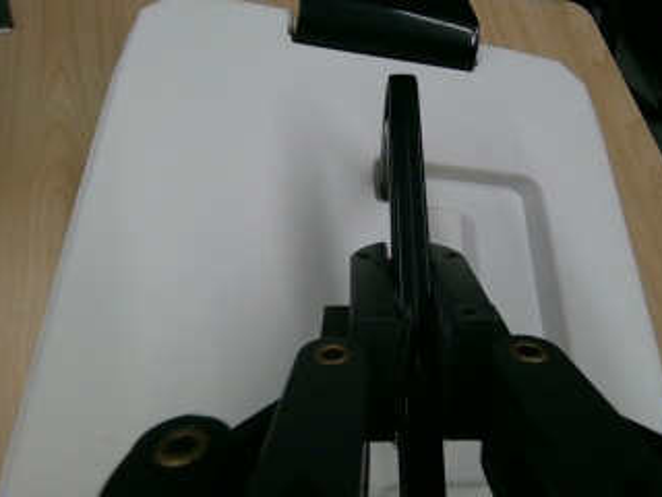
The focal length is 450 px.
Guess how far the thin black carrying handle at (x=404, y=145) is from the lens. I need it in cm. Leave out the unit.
10.7
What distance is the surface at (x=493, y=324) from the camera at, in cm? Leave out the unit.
7.2
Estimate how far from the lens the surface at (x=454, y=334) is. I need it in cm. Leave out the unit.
7.3
